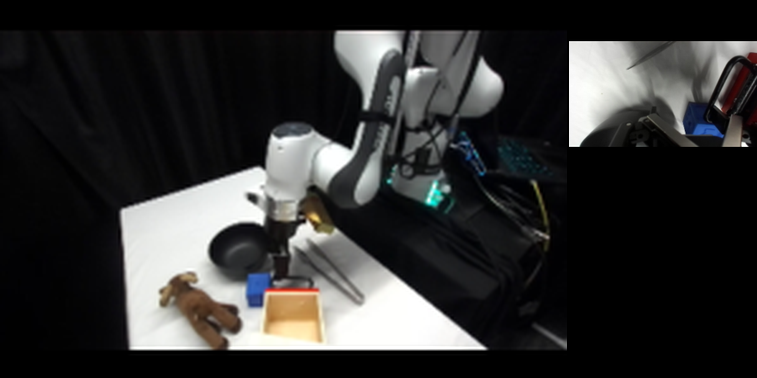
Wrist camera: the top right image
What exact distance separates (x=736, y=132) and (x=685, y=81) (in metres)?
0.112

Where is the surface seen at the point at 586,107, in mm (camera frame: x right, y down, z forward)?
(-147, 24, 194)

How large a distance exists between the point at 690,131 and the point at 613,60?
0.164 metres

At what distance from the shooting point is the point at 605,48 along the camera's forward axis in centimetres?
15.1

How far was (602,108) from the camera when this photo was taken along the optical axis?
0.643 ft

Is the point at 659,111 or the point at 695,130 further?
the point at 659,111

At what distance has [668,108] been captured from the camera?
0.659 feet

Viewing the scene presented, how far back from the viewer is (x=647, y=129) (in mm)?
100

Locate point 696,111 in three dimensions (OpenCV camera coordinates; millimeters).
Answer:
(53, 27, 165)

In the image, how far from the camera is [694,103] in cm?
19.1

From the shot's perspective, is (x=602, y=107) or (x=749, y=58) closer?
(x=749, y=58)

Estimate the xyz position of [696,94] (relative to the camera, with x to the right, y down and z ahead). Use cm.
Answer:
(6.2, -0.2, 18.9)

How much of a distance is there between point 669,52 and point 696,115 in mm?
106

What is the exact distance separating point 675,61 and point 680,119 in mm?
118

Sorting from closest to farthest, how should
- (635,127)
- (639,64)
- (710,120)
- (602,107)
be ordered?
(635,127), (710,120), (639,64), (602,107)

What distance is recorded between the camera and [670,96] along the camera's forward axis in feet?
0.618

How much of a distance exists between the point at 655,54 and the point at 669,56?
0.074ft

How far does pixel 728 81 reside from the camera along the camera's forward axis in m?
0.179

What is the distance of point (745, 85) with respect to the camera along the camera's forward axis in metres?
0.117

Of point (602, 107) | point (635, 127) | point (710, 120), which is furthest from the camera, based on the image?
point (602, 107)

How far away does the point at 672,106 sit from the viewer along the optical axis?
0.198 metres

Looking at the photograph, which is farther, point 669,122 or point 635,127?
point 669,122

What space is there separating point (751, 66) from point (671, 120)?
0.154 metres
